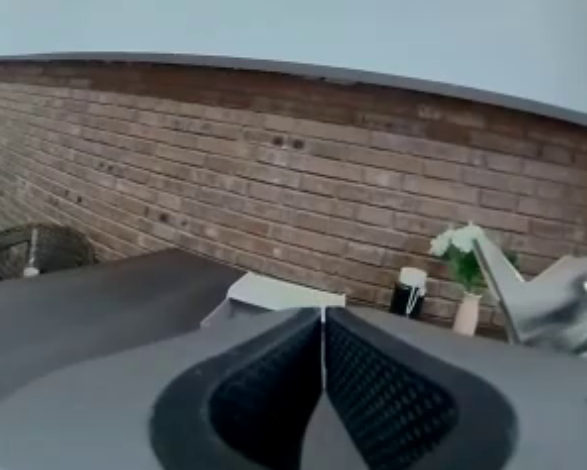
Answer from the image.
I need the actual distance from the surface at (234,189) to the surface at (173,207), not the on-screen one. Use cm.
Answer: 26.2 centimetres
How far back from the lens is the surface at (234,189) in cm?
Answer: 99.9 centimetres
Which of the surface at (395,225) and the surface at (165,145) is the camera farther from?
Answer: the surface at (165,145)
I'd like to know which is nearer the camera: the surface at (173,207) or the surface at (582,76).
Answer: the surface at (582,76)
